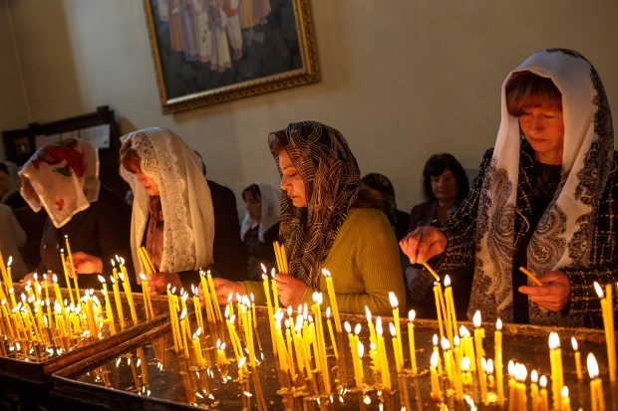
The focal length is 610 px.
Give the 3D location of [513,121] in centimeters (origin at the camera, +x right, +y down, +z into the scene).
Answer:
(73, -30, 216)

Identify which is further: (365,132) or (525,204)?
(365,132)

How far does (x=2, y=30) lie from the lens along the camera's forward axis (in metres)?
7.71

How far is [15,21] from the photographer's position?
7.73 metres

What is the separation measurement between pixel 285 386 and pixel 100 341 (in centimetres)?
78

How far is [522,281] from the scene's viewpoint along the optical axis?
2141mm

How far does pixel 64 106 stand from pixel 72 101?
0.57 ft

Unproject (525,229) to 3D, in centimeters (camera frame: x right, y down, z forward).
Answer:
(76, 8, 214)

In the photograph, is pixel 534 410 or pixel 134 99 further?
pixel 134 99

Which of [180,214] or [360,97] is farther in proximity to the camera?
[360,97]

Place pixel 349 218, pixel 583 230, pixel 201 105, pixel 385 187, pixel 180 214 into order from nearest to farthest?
pixel 583 230, pixel 349 218, pixel 180 214, pixel 385 187, pixel 201 105

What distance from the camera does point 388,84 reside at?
5133 millimetres

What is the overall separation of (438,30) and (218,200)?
8.14 ft

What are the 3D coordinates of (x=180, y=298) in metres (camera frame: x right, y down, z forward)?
(-0.54, 0.39, 2.56)

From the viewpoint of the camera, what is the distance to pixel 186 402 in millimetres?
1628

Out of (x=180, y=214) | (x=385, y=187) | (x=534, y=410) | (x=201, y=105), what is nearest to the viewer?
(x=534, y=410)

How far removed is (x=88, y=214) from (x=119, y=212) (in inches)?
7.0

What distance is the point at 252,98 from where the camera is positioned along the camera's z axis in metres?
5.96

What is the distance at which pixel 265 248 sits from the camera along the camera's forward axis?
5.29 meters

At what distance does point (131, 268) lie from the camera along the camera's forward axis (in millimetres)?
3584

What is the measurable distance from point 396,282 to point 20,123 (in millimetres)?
7068

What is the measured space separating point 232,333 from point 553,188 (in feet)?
3.98

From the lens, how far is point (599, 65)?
13.7 ft
